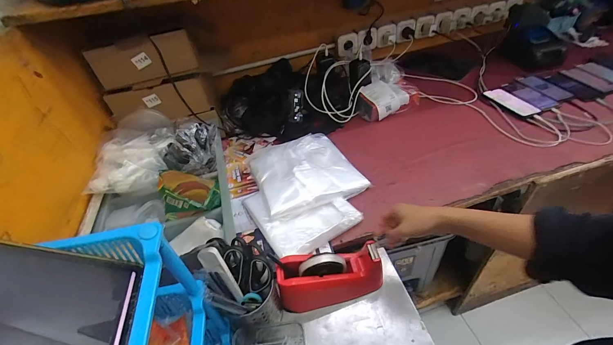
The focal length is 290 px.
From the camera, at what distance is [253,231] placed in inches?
26.28

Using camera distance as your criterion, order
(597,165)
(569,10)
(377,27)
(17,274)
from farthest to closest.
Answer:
(569,10)
(377,27)
(597,165)
(17,274)

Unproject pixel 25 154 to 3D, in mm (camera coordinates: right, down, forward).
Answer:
(-496, -32, 510)

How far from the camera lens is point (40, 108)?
0.571m

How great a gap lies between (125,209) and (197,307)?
399 mm

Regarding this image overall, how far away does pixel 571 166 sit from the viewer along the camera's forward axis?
28.33 inches

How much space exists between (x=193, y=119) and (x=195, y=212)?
32.1 cm

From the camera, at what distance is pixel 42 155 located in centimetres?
54.9

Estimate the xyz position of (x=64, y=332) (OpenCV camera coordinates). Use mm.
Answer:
(-214, 141, 255)

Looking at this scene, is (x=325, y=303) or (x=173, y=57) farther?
(x=173, y=57)

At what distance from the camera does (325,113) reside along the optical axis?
918 millimetres

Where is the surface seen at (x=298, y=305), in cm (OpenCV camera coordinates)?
(-1.6, 26.0, 56.5)

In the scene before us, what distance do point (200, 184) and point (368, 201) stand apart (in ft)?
1.314

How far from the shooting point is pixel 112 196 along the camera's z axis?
2.195 ft

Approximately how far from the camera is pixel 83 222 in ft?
1.929

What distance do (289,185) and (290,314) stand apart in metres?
0.280

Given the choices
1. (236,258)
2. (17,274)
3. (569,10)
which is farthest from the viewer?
(569,10)

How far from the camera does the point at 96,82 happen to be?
77.9 centimetres

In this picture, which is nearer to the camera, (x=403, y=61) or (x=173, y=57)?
(x=173, y=57)

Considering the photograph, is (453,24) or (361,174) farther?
(453,24)

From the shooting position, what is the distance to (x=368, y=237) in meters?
0.642

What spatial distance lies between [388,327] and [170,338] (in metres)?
0.367

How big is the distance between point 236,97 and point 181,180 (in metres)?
0.388
